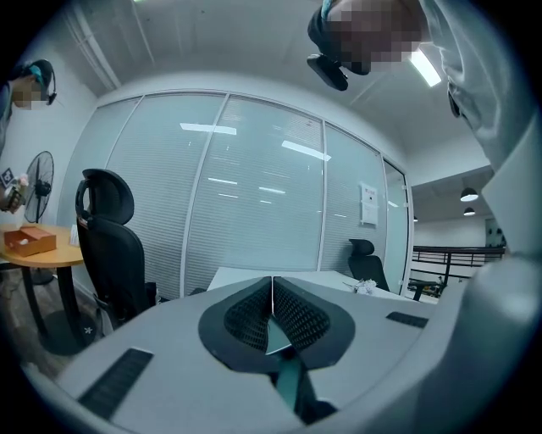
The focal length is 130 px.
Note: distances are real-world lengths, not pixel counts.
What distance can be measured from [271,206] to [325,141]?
42.19 inches

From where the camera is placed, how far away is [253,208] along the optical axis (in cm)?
104.4

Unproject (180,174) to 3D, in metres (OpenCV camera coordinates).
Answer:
(-0.765, -0.358, 0.924)

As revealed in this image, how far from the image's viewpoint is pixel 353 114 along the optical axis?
1.607 m

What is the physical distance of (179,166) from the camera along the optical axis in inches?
36.41

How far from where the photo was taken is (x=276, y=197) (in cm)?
110.3

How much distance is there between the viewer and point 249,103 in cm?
114.0

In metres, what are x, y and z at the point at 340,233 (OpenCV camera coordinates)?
(0.728, 0.181, 1.257)

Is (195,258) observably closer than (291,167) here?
Yes

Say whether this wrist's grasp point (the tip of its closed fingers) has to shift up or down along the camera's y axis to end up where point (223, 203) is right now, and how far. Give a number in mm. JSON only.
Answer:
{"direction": "up", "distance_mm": 154}

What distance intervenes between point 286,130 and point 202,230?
4.145ft

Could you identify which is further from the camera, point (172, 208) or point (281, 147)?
point (281, 147)

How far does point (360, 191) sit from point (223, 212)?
1.584 metres

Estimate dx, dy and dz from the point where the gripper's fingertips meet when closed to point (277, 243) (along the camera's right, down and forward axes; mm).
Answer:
(43, 178, 957)

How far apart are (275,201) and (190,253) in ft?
2.694

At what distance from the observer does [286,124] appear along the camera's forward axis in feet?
4.004

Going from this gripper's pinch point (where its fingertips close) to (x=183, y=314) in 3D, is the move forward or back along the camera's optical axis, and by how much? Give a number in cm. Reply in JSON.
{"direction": "back", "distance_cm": 5.3}

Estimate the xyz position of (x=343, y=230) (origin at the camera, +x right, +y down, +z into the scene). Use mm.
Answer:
(778, 148, 1273)

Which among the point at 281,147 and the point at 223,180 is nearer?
the point at 223,180

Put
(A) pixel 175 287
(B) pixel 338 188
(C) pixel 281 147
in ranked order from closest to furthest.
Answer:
(A) pixel 175 287, (C) pixel 281 147, (B) pixel 338 188

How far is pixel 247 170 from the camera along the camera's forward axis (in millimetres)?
1060

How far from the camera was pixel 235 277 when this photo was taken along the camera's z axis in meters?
0.749

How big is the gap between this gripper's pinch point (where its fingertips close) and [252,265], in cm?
96.7

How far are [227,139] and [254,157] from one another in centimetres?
31.1

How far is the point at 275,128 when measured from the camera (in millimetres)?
1178

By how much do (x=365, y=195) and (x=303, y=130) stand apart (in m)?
1.110

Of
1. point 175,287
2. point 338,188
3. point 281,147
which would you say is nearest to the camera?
point 175,287
